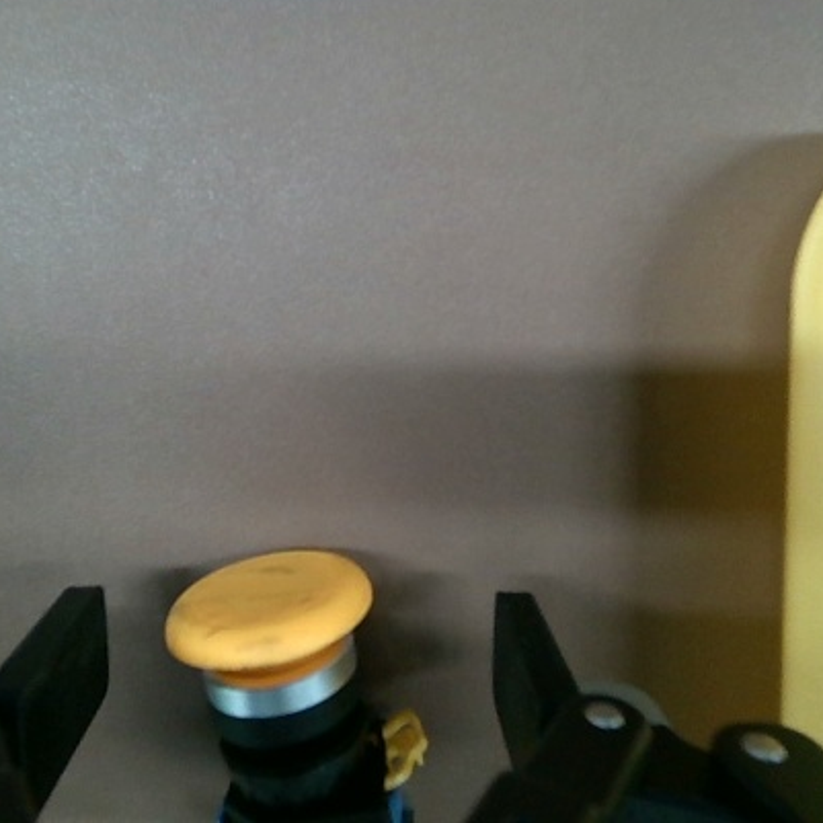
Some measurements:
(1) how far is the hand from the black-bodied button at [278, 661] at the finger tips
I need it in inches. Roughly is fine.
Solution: 1 in
